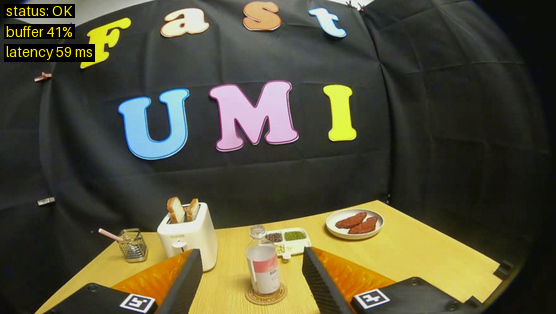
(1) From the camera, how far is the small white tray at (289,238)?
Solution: 59.0 centimetres.
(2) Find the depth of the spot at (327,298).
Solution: 8.0 centimetres.
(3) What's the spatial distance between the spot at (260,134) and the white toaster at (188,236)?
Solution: 51.4 centimetres.
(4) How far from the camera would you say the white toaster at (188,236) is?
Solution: 40.9 centimetres.
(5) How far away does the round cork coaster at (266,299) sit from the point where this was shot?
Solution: 33.3 centimetres.
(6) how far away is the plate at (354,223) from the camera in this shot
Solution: 62.4 centimetres.
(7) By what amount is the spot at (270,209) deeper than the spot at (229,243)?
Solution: 22.7 centimetres.
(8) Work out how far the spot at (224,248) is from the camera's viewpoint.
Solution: 56.8 centimetres.
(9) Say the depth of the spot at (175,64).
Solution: 68.4 centimetres.
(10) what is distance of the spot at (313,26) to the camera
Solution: 87.0 centimetres.
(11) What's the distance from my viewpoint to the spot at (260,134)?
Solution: 79.7 centimetres.
